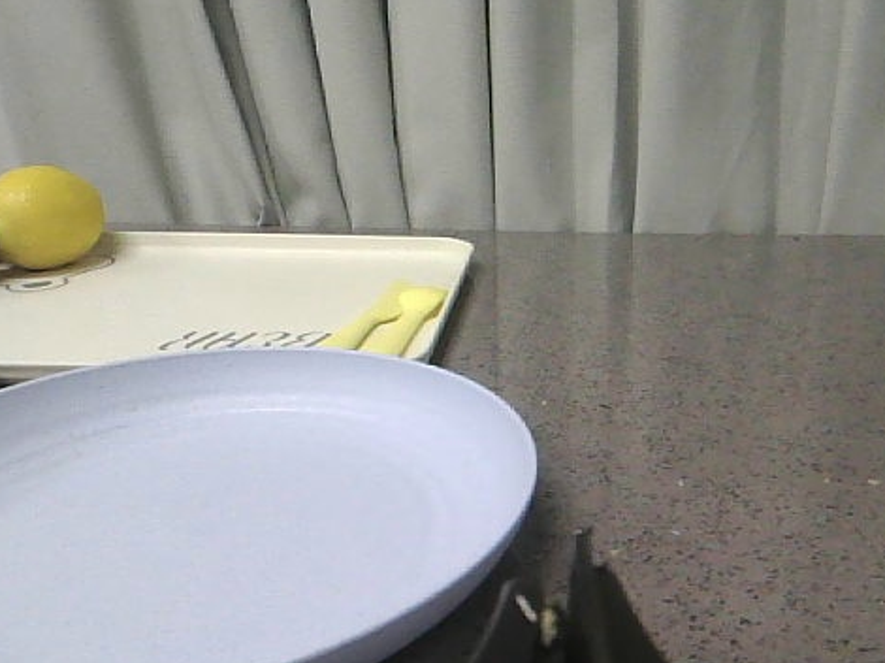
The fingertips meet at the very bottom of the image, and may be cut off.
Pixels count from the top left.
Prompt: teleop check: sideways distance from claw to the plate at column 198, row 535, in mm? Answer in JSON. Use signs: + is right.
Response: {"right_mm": -121}

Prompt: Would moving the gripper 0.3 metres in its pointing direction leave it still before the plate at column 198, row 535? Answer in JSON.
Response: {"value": false}

